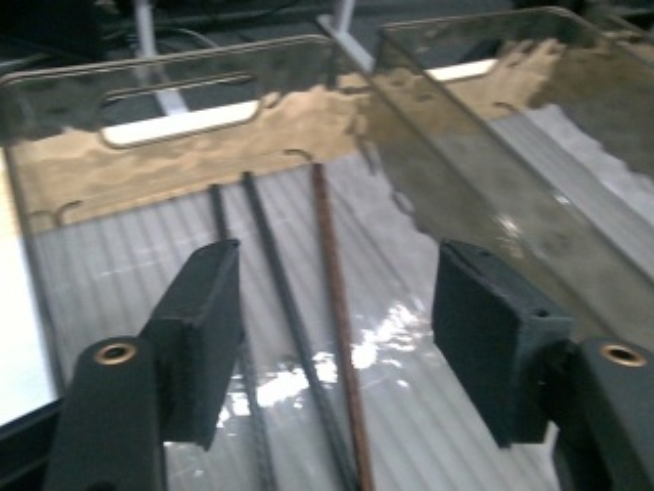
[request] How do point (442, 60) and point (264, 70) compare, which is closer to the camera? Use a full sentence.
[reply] Of point (442, 60) and point (264, 70), the lower depth value goes to point (264, 70).
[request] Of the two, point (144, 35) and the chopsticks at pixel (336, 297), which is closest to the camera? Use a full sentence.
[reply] Comparing point (144, 35) with the chopsticks at pixel (336, 297), the nearer to the camera is the chopsticks at pixel (336, 297).
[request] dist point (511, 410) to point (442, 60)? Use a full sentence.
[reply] The real-world distance between point (511, 410) and point (442, 60) is approximately 26.2 cm.
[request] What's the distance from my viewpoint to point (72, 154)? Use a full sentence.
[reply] Looking through the camera, point (72, 154) is about 20.2 cm away.
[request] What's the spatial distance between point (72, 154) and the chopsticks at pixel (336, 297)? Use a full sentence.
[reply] Point (72, 154) and the chopsticks at pixel (336, 297) are 14.4 cm apart.
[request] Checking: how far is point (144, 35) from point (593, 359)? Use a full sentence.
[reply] The distance separating point (144, 35) and point (593, 359) is roughly 158.0 cm.
